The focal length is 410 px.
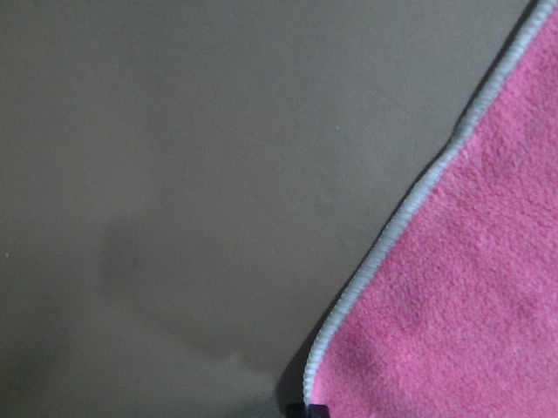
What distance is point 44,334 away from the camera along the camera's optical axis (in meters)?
0.170

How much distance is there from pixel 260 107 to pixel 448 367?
0.423ft

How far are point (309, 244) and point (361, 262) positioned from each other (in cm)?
2.3

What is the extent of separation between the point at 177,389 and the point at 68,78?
5.34 inches

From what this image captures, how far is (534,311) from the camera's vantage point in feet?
0.528

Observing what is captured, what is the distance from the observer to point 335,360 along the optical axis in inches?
6.53

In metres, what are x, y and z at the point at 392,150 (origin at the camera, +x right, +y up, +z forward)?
(0.045, 0.025, 0.163)

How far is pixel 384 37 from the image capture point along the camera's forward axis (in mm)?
160

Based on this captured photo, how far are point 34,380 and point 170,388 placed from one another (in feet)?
0.191

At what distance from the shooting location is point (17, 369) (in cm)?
17.1

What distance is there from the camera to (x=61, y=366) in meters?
0.170

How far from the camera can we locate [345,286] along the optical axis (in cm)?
16.6

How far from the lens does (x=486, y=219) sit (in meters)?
0.160

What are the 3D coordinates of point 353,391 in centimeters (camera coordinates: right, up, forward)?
(3.0, -7.4, 16.6)

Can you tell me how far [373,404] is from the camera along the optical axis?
0.542 ft

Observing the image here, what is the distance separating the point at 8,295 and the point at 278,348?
0.115 meters

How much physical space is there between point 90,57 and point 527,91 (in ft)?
0.569

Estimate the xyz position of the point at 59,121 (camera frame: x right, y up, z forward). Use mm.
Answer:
(-89, 37, 165)
